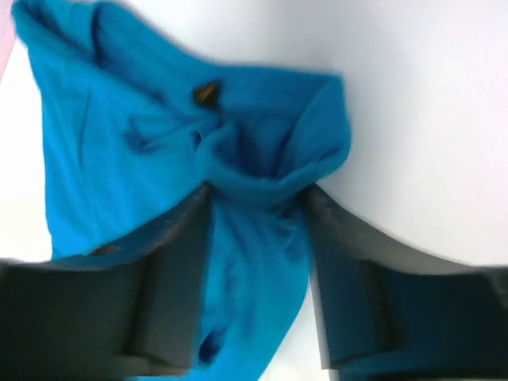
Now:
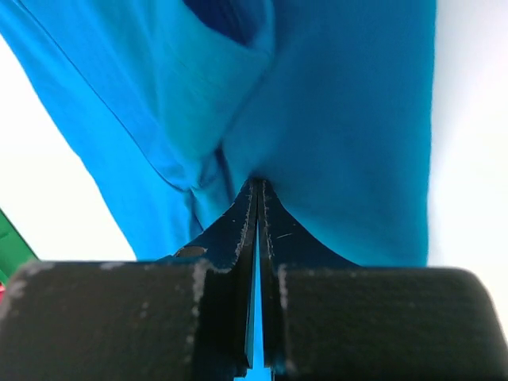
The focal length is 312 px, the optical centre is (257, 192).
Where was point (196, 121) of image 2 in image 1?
out of view
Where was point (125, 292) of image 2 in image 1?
on the gripper
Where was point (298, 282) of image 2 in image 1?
on the gripper
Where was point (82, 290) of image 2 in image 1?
on the gripper
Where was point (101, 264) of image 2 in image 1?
on the gripper
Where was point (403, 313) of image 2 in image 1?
on the gripper
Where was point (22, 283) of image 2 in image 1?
on the gripper
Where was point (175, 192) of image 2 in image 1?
out of view
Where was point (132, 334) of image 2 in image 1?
on the gripper
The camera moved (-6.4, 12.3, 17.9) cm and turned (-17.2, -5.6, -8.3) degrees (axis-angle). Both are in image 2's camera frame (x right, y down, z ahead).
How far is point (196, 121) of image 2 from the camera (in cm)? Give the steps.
Same point in image 1: out of view, so can't triangulate
Depth by eye ≈ 15.0 cm
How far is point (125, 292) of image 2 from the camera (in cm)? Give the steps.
Same point in image 1: it moves with the camera, so can't triangulate
Depth by eye ≈ 3.7 cm
